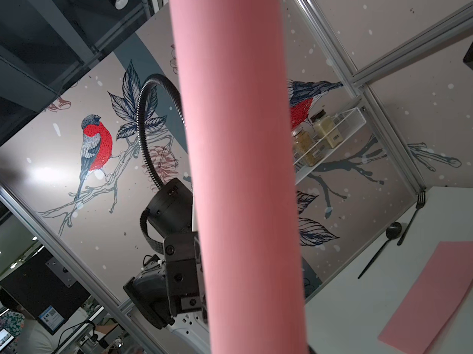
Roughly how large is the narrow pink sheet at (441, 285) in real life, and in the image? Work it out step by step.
Real span: about 30.1 cm
Edge pixels: (399, 350), (470, 241)
Apparent span = sqrt((470 - 399)^2 + (350 - 241)^2) = 130 px
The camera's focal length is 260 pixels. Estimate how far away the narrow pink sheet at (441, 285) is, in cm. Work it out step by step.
Distance from the camera = focal length * real span / apparent span = 260 * 30.1 / 130 = 60.2 cm
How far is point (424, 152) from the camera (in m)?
0.814
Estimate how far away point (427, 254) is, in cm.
65.2
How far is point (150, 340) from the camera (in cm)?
83.2
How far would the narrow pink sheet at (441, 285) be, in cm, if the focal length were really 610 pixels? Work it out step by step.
Distance from the camera = focal length * real span / apparent span = 610 * 30.1 / 130 = 141.2 cm
